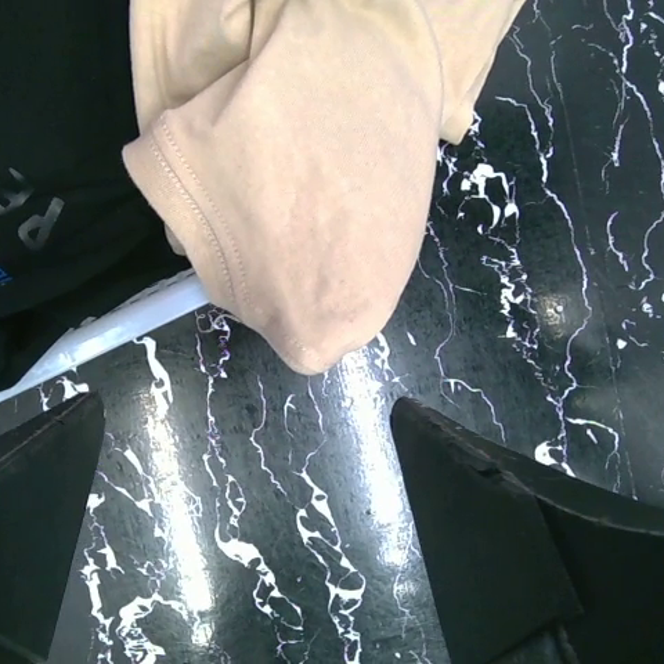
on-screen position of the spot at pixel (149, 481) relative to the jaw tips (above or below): below
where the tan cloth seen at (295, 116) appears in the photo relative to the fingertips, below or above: above
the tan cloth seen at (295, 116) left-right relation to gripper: right
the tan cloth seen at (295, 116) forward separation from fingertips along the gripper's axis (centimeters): 12.8
